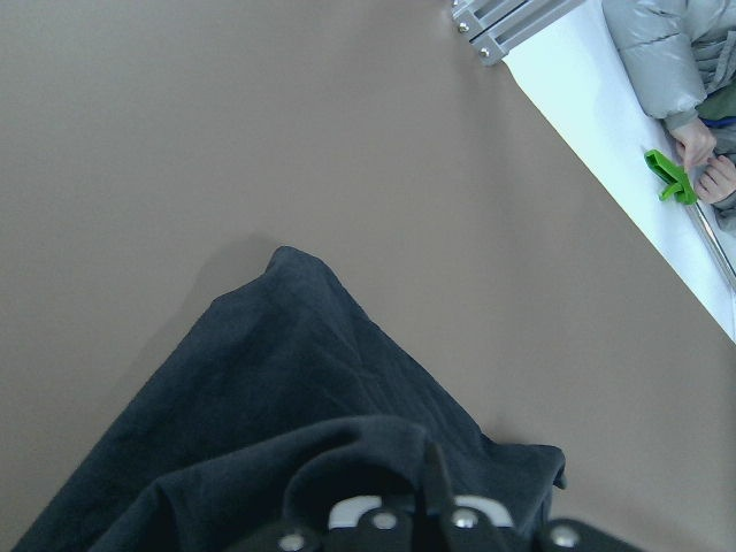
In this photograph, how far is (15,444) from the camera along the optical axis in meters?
0.226

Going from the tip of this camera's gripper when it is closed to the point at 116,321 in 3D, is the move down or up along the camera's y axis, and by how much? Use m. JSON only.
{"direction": "up", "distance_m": 0.036}

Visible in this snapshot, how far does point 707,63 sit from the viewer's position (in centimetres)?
109.3

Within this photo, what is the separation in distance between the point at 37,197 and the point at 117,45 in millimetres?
102

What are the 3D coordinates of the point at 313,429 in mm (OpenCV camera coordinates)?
(-19, 49, 169)

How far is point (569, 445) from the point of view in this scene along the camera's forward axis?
498 mm

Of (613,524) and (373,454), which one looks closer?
(373,454)

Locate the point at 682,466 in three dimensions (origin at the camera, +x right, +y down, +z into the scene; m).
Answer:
(0.377, 0.233, 0.646)

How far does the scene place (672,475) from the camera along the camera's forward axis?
0.622 meters

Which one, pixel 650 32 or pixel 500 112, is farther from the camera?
pixel 650 32

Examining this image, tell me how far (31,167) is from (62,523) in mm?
163

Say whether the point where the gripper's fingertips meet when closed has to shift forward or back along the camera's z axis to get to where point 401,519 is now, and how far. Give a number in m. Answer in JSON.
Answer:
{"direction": "back", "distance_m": 0.046}

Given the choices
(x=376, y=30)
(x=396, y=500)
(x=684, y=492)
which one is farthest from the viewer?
(x=684, y=492)

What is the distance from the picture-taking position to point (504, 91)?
55.5 cm

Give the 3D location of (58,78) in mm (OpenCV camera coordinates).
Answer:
(-161, -100, 270)

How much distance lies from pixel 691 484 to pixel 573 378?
0.913ft

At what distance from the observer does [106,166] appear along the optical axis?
276mm

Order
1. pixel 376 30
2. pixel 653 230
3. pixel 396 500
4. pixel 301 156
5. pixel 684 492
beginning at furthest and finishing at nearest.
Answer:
pixel 653 230
pixel 684 492
pixel 376 30
pixel 301 156
pixel 396 500

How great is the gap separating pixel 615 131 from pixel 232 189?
0.843 metres

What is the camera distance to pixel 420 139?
44.9 cm

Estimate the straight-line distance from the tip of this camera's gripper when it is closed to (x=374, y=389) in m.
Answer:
0.182

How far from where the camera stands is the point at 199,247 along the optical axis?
30.0 cm

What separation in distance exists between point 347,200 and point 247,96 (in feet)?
0.316

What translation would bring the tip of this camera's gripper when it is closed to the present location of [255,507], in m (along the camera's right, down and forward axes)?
(-0.052, 0.022, 0.023)

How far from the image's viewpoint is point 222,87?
333 millimetres

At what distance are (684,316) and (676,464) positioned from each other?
219 mm

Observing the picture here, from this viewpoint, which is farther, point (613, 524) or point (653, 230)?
point (653, 230)
